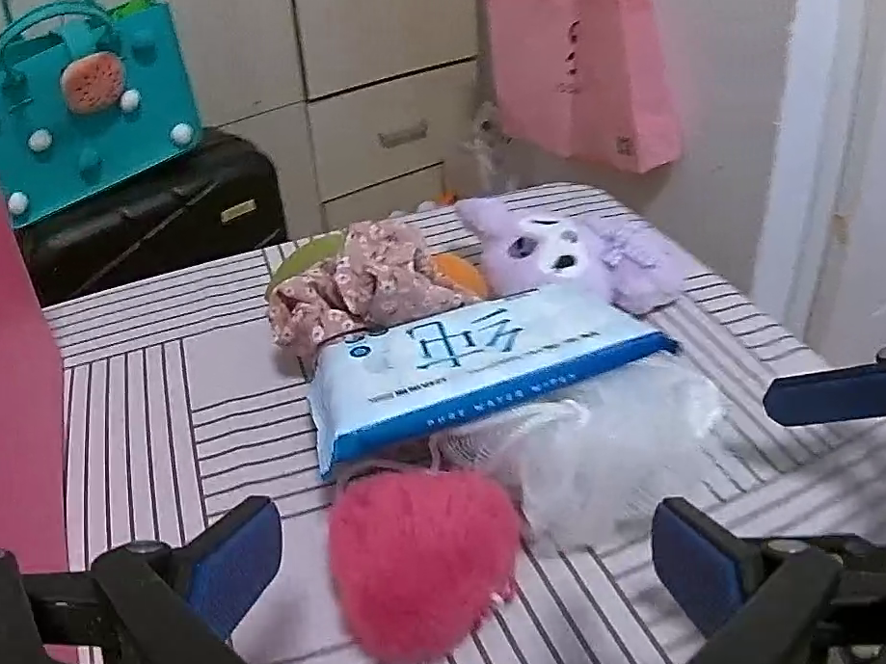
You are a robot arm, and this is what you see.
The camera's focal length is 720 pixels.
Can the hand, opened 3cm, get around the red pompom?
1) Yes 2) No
2
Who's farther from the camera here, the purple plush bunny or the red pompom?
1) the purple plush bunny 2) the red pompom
1
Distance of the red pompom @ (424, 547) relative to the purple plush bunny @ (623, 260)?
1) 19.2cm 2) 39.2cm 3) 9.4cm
1
